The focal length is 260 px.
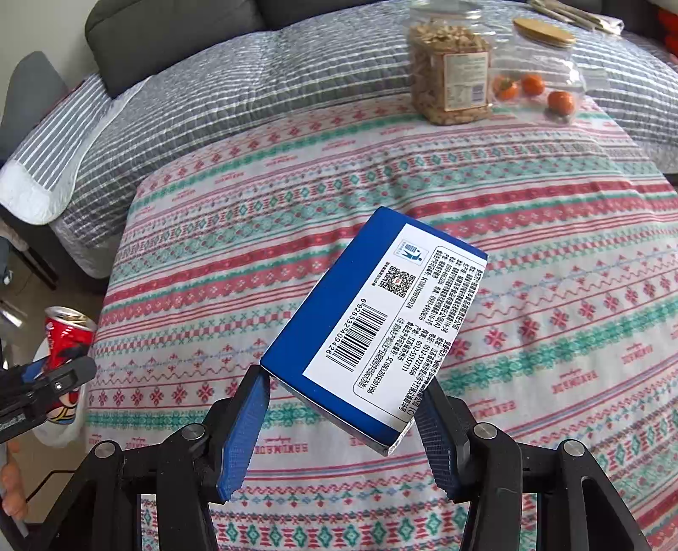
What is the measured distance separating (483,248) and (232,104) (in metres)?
0.389

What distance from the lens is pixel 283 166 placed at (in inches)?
12.67

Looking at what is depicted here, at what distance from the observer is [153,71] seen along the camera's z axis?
0.594 m

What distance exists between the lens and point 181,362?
231 millimetres

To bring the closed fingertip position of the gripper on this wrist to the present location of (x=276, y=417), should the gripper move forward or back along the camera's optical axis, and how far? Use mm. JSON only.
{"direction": "forward", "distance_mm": 67}

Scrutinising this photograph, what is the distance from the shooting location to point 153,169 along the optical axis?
40.1 cm

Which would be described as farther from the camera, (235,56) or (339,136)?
(235,56)

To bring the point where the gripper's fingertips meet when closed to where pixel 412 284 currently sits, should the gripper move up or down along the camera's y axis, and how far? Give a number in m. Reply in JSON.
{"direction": "up", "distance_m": 0.035}

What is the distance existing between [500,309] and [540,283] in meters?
0.044

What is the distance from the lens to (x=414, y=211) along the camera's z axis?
25.4 centimetres

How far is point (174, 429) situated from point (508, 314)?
0.282 m

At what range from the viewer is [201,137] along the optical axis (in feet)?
1.244

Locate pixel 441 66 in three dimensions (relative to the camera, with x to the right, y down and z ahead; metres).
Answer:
(0.109, -0.227, 0.239)

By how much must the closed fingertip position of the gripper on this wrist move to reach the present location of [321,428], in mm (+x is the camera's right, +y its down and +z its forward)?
(-13, 64, 57)

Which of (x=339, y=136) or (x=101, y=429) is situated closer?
(x=101, y=429)

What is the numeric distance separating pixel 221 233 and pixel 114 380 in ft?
0.648

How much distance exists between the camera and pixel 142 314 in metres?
0.265

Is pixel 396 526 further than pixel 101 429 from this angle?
No

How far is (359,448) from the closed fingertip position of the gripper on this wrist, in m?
0.087

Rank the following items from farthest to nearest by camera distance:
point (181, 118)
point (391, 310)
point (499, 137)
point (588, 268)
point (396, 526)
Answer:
point (181, 118)
point (499, 137)
point (588, 268)
point (396, 526)
point (391, 310)

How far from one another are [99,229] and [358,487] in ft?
2.110

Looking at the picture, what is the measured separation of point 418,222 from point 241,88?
1.335 feet

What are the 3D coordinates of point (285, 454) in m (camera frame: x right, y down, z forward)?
(-0.037, 0.120, 0.181)

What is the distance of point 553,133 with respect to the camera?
10.50 inches

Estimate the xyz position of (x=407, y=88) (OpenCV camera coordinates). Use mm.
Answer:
(96, -269, 344)

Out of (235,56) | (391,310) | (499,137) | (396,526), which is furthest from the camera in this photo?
(235,56)

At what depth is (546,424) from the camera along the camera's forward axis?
14.7cm
